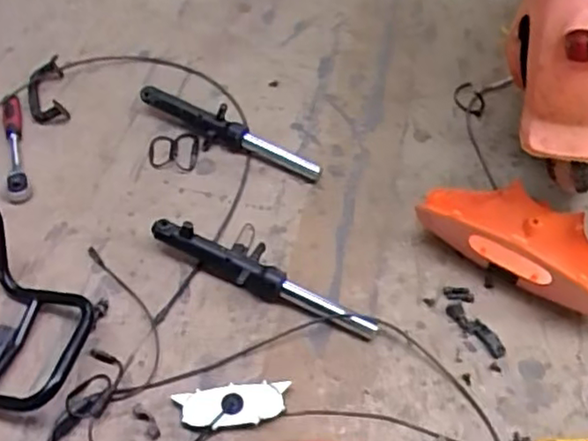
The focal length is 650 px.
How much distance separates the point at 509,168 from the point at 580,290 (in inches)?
10.81

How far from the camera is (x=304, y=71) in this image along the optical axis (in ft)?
3.716

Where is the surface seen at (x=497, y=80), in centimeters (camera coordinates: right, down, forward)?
(36.0, -24.7, 116.8)

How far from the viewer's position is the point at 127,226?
967 mm

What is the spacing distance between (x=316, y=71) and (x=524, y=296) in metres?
0.510

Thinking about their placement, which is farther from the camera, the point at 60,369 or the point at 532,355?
the point at 532,355

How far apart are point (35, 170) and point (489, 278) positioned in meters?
0.719

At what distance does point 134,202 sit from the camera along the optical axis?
99.3cm

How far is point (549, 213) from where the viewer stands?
0.984 metres

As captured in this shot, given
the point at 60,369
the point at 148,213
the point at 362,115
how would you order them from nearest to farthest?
the point at 60,369 < the point at 148,213 < the point at 362,115

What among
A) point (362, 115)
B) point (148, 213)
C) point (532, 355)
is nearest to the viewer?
point (532, 355)

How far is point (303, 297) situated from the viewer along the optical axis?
2.935 feet

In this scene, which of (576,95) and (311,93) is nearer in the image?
(576,95)

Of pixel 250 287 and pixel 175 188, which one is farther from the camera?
pixel 175 188

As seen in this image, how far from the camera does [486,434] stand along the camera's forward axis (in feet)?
2.708

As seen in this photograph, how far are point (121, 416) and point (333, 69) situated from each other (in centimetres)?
67.6

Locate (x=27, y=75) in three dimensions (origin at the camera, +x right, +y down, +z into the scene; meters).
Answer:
(-0.465, -0.253, 1.111)

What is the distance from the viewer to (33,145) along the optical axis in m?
1.053

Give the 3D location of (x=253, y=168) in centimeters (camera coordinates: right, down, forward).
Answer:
(-6.4, -8.2, 102.4)

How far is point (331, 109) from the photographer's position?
1089mm

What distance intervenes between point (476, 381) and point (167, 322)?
0.419 m

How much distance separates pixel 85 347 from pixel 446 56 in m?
0.778

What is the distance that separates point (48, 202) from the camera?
39.21 inches
